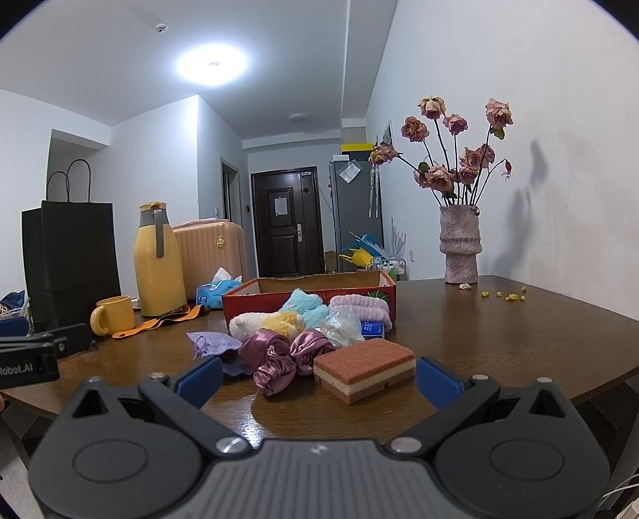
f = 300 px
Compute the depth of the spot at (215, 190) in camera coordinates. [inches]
130.6in
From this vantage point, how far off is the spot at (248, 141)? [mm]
4470mm
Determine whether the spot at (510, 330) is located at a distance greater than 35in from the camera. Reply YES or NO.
NO
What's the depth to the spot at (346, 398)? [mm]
278mm
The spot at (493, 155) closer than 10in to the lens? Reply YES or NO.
NO
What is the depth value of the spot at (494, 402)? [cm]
7.6cm
